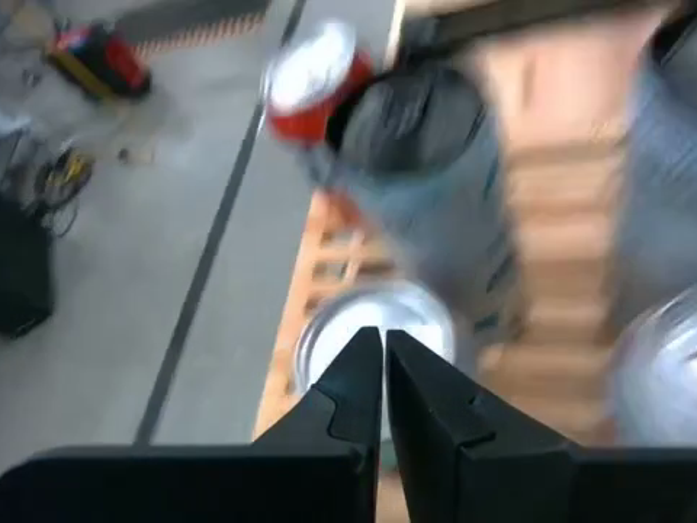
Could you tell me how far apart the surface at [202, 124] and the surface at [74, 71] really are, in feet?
~2.9 ft
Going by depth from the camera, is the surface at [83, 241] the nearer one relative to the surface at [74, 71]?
yes
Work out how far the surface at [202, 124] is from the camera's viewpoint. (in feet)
~7.3 ft
